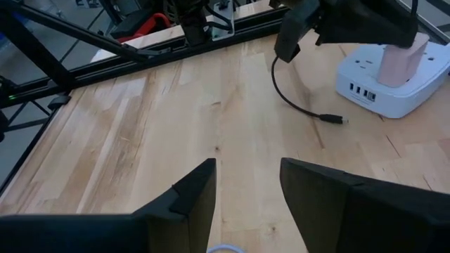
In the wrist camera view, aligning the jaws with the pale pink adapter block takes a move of 17.8 centimetres to the right and 3.8 centimetres up.
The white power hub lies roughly 24.8 centimetres from the fingertips.
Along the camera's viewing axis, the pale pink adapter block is 24.3 centimetres out.
